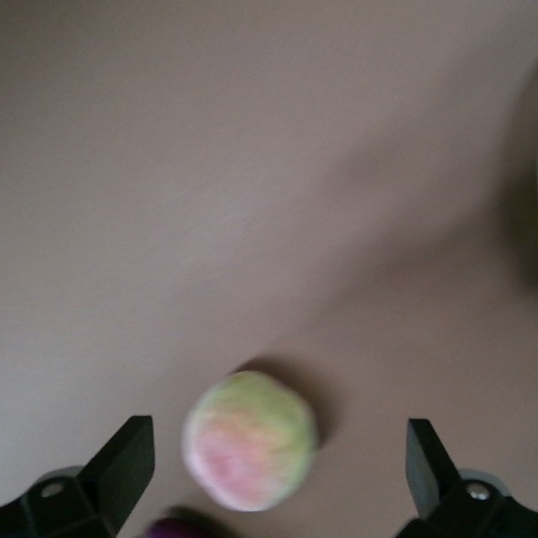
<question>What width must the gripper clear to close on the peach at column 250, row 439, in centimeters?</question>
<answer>Somewhere near 7.6 centimeters.</answer>
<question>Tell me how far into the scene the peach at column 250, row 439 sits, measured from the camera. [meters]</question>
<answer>Around 0.238 meters.</answer>
